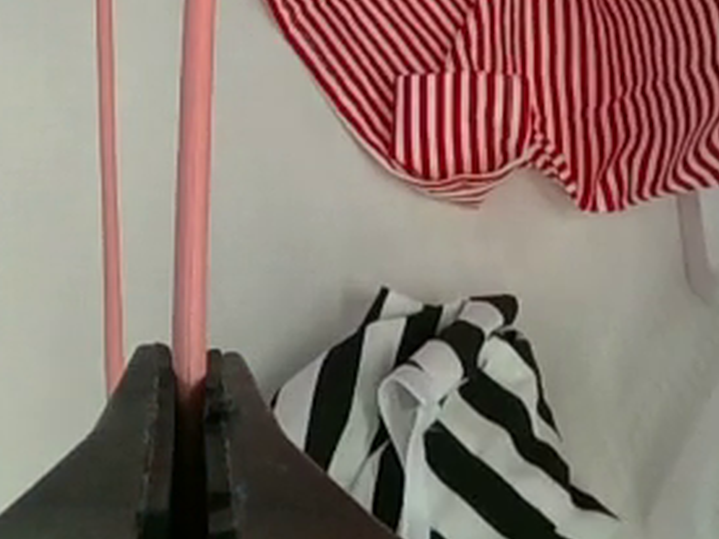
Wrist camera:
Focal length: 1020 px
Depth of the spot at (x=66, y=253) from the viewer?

Looks like 52.6cm.

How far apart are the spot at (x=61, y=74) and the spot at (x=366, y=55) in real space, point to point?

roughly 18.2cm

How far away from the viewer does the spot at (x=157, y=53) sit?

About 58.1cm from the camera.

